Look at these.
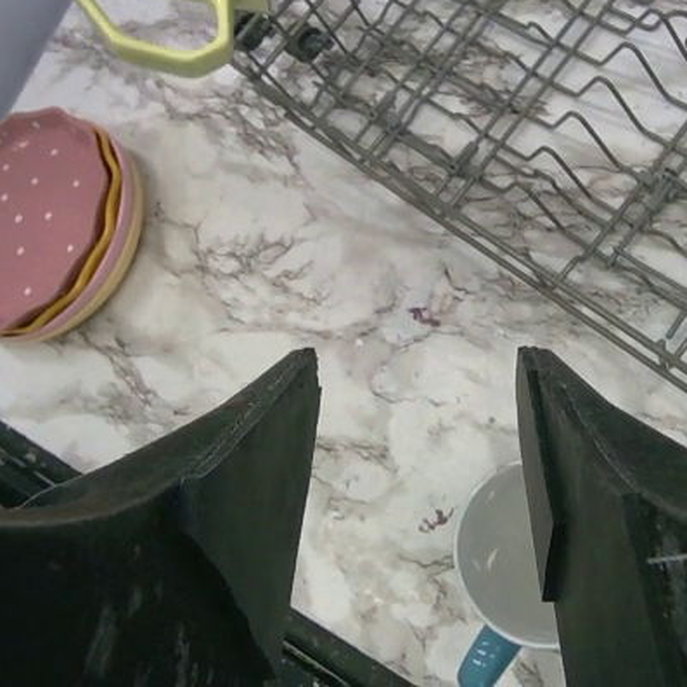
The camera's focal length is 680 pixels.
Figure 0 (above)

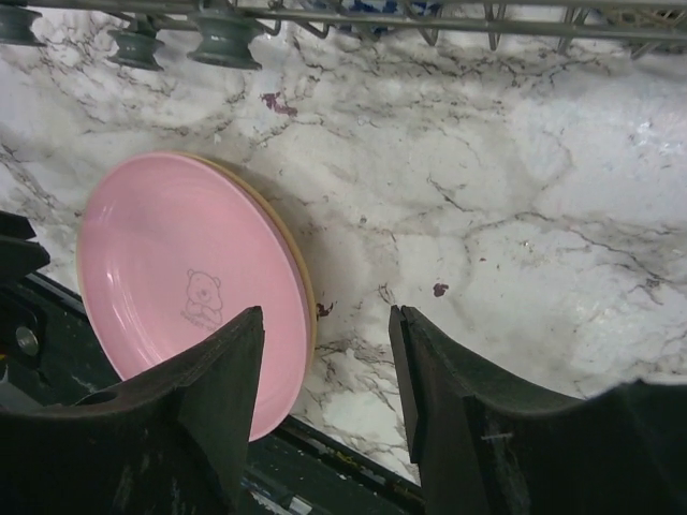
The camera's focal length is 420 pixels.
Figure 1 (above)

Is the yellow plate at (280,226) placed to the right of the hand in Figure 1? no
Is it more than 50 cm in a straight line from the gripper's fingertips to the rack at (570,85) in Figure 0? no
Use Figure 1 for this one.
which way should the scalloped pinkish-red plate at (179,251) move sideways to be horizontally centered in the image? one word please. right
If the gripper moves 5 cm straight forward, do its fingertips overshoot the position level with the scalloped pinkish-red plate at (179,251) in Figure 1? no
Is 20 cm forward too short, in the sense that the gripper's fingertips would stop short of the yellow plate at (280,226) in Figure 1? no
